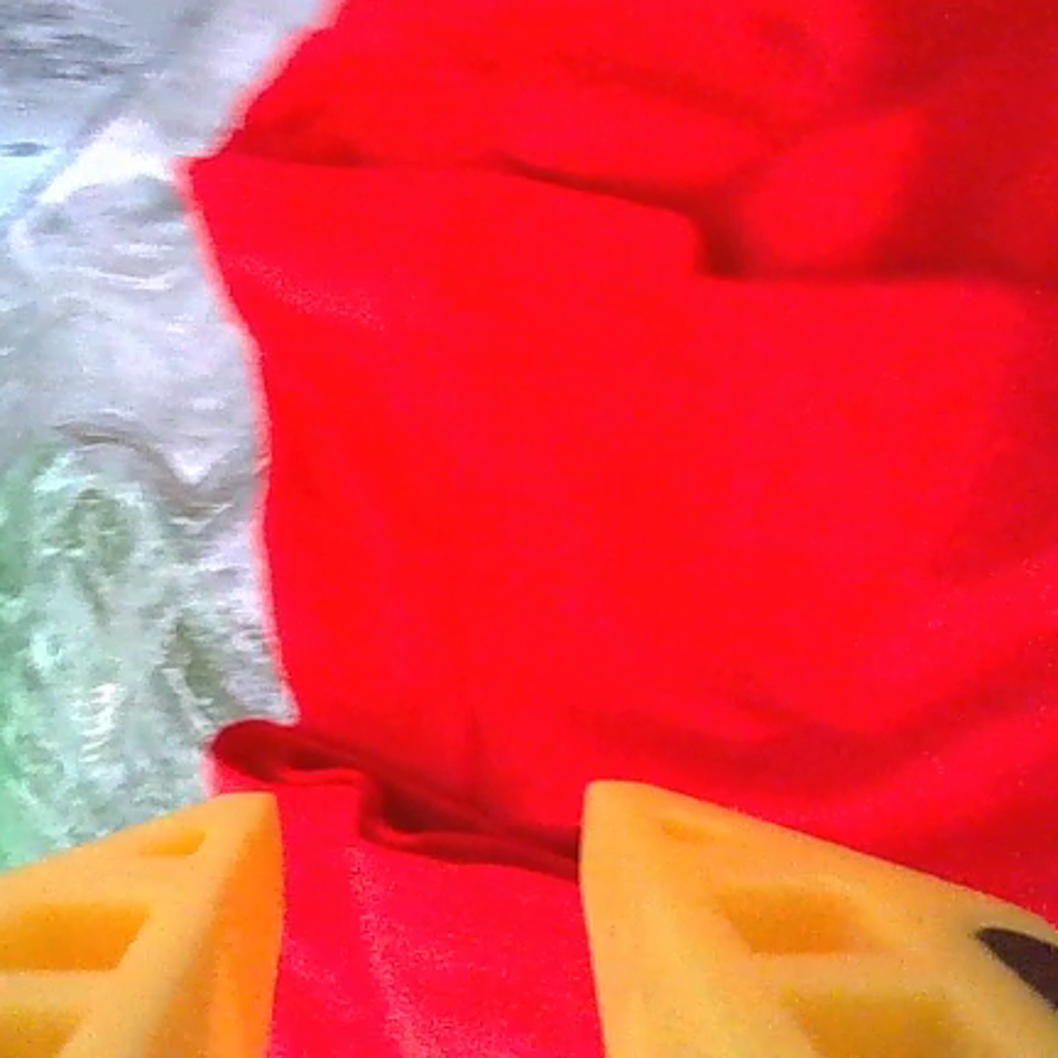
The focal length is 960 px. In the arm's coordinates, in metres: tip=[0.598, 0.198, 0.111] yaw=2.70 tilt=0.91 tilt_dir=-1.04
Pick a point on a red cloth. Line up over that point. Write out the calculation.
Red cloth: pixel (709, 255)
Spot straight below the gripper: (776, 709)
Error right in the image ≈ -0.010 m
Error up in the image ≈ 0.070 m
Image right, in the arm's axes = (cos(yaw), sin(yaw)) = (cos(2.70), sin(2.70)) = (-0.904, 0.427)
Image up, in the arm's axes = (-sin(yaw), cos(yaw)) = (-0.427, -0.904)
Move = error right * image right + error up * image up = -0.010 * (-0.904, 0.427) + 0.070 * (-0.427, -0.904) = (-0.021, -0.068) m
New position = tip + move = (0.598, 0.198) + (-0.021, -0.068) = (0.577, 0.130) m
Distance to move = sqrt((-0.021)^2 + (-0.068)^2) = 0.071 m
Lined up to begin with (within 0.02 m)? 0.071 >= 0.02, so no
